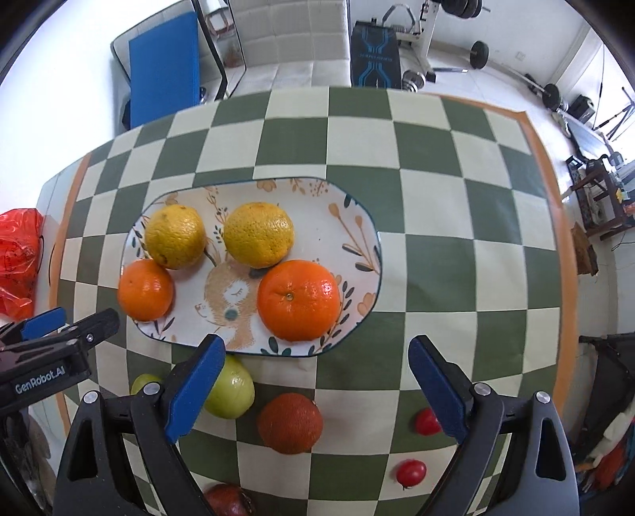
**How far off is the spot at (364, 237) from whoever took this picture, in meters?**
Estimated at 0.202 meters.

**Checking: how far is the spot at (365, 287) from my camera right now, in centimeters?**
Looks like 19.5 centimeters.

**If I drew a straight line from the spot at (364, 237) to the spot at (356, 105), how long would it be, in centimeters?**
Best guess: 18.7 centimeters.

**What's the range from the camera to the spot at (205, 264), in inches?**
Roughly 8.9 inches from the viewpoint.

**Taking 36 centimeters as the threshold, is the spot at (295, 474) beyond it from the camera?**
No.

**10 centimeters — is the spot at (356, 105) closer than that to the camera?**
No.

